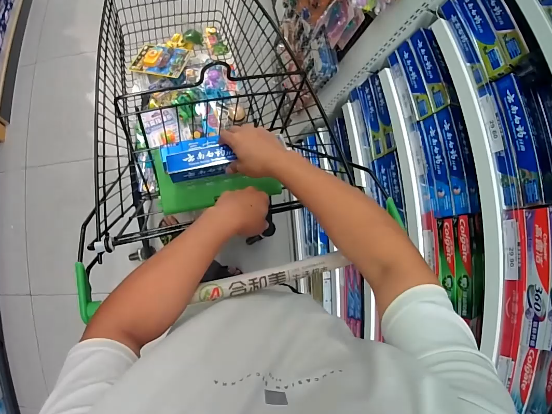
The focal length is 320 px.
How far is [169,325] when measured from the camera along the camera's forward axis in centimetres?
35.4

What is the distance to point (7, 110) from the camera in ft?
3.57

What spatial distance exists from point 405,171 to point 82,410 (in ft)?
2.46

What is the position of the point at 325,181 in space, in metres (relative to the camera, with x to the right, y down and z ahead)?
(0.065, -0.033, 0.408)

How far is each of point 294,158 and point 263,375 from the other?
0.30m

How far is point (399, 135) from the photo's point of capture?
0.73 m

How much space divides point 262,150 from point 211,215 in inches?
5.07

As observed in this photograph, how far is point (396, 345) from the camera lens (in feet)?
0.88

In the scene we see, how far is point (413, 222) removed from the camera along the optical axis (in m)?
0.70

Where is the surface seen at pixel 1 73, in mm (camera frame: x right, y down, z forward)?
(-1263, -693, 1000)

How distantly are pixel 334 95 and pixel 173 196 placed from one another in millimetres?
669

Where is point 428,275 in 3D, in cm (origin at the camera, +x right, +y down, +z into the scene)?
(17.4, 7.1, 32.0)

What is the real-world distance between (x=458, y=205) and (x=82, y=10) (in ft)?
6.65

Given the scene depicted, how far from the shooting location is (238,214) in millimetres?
437

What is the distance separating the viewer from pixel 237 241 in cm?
132.1

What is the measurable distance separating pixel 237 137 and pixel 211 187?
19.1 cm

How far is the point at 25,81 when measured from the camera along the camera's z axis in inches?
45.90

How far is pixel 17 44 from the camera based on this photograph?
1.12 m
